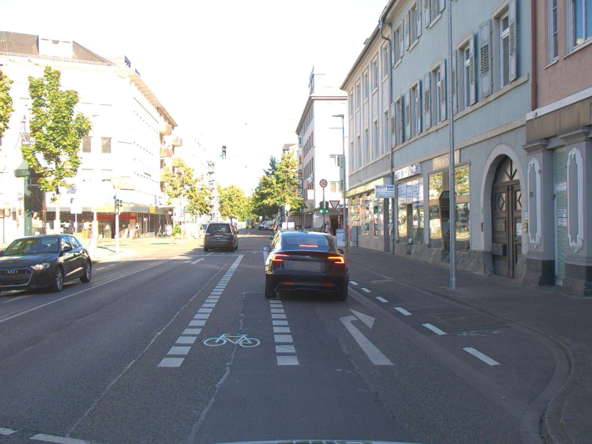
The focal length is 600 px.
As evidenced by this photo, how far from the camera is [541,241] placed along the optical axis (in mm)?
14054

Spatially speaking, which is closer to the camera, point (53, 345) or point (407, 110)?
point (53, 345)

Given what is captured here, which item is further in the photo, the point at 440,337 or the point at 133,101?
the point at 133,101

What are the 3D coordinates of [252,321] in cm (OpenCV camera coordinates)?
(-74, 160, 1011)

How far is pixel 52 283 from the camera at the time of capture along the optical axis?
14.6m

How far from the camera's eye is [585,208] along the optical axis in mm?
12161

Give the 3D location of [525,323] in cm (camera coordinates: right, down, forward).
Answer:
(352, 148, 920)

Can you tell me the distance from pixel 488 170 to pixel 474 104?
210 cm

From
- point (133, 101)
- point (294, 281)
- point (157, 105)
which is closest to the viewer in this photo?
point (294, 281)

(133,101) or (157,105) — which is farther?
(157,105)

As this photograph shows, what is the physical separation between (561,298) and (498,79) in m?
7.55

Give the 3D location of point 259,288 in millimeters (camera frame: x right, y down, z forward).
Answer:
(-945, 1654, 15547)

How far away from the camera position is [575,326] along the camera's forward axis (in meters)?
8.67

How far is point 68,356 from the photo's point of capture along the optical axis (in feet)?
23.8

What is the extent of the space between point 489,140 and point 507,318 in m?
8.60

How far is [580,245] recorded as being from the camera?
40.4ft

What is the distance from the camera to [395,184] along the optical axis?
2927 cm

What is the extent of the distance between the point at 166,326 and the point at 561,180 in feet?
30.7

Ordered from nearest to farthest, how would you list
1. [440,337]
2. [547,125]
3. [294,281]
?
[440,337]
[294,281]
[547,125]

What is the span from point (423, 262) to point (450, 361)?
53.7ft

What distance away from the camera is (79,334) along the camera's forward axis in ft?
28.1

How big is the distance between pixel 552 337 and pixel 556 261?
621cm

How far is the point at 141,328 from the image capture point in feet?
30.7
